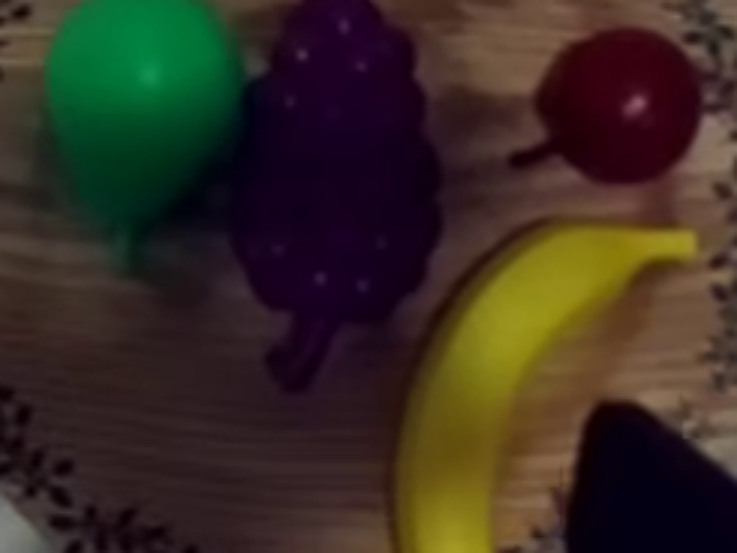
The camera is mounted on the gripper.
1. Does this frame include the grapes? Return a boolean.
true
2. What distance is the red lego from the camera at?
There isn't a red lego in this view.
